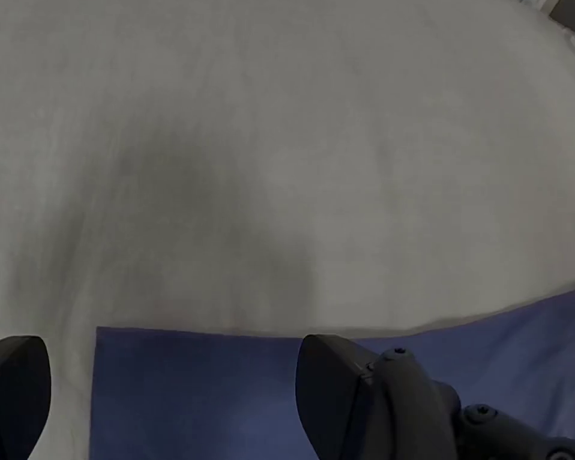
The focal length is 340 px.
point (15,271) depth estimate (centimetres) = 11
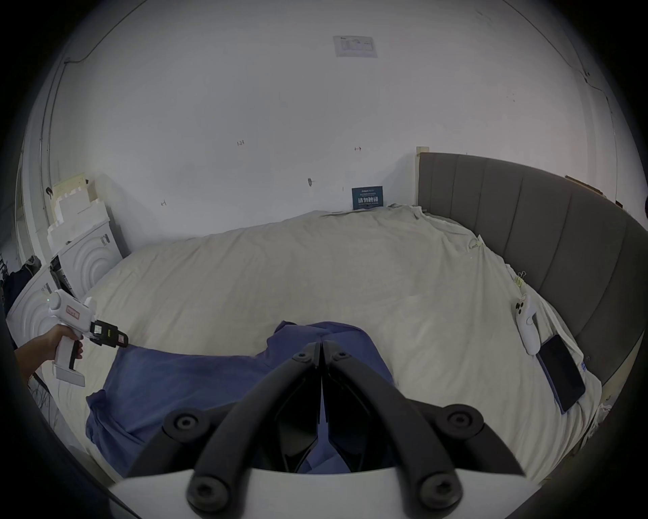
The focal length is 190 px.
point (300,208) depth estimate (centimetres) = 104
